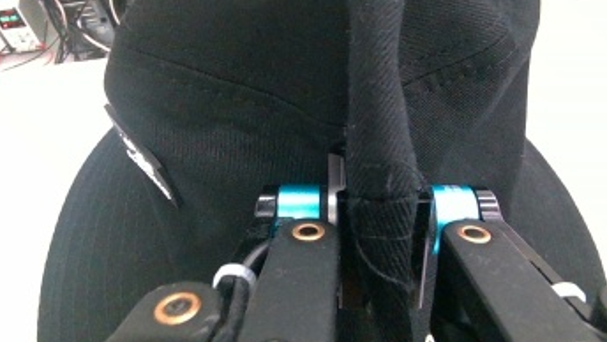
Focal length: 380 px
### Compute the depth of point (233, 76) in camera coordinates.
about 9.4 cm

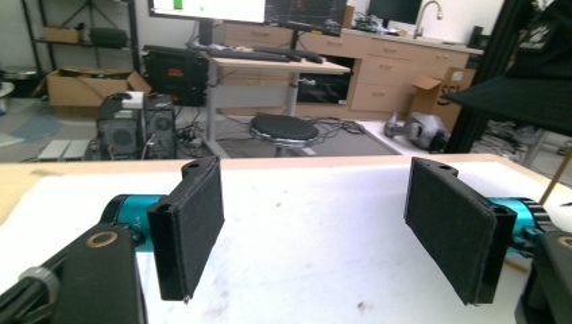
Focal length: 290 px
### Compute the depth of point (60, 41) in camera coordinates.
about 231.8 cm

